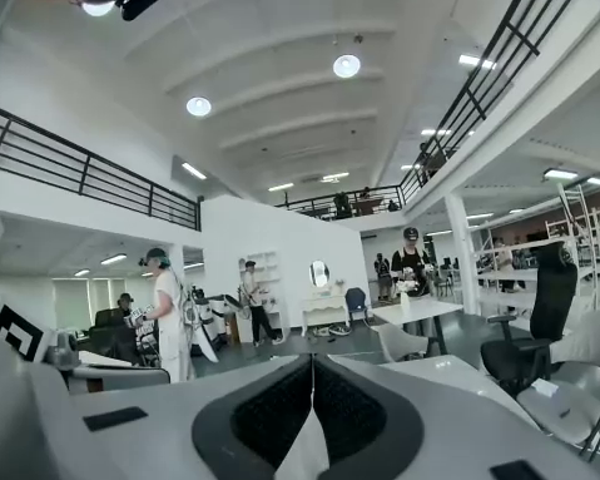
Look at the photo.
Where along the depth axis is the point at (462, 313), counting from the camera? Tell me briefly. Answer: Looks like 2.86 m.
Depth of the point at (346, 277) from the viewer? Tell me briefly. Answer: Around 4.01 m.
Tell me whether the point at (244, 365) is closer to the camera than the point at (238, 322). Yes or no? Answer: yes
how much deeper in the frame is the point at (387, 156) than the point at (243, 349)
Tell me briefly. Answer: The point at (387, 156) sits 2.98 m further back.
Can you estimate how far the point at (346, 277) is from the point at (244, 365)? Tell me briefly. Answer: Roughly 2.65 m.
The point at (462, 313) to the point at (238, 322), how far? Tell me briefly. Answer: It's about 4.69 m.
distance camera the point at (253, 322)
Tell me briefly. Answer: Estimated at 3.44 m.
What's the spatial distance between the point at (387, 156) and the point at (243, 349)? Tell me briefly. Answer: Looks like 7.26 m.
